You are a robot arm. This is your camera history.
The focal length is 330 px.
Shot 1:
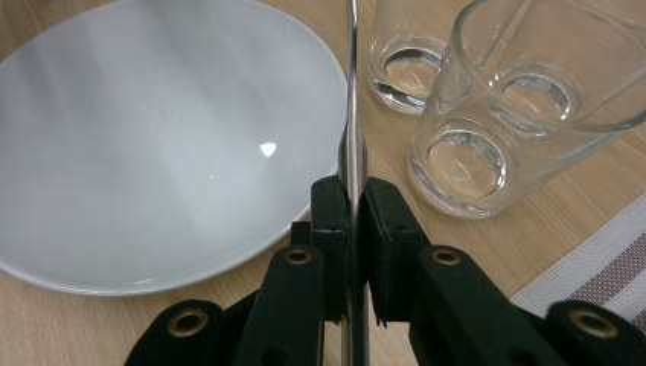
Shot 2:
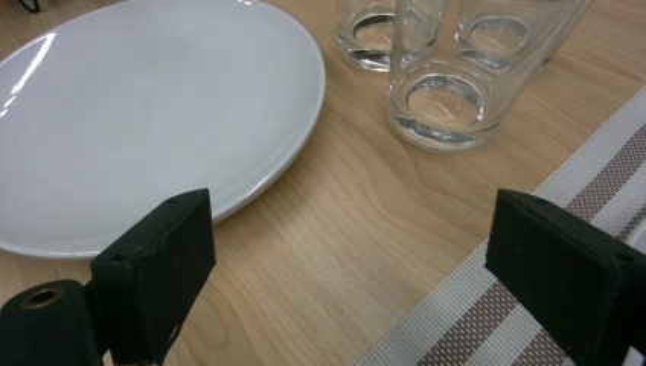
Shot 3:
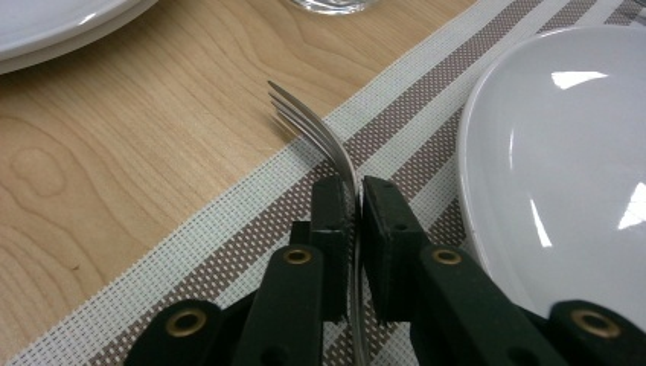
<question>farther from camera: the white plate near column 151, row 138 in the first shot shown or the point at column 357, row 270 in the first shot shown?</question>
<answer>the white plate near column 151, row 138 in the first shot shown</answer>
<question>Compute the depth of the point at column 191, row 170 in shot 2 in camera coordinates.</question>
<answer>around 6.7 inches</answer>
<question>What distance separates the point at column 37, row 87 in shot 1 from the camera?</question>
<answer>around 7.4 inches</answer>
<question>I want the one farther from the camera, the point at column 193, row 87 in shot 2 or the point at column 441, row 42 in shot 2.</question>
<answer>the point at column 193, row 87 in shot 2</answer>
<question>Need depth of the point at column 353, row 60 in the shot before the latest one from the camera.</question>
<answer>around 8.7 inches</answer>
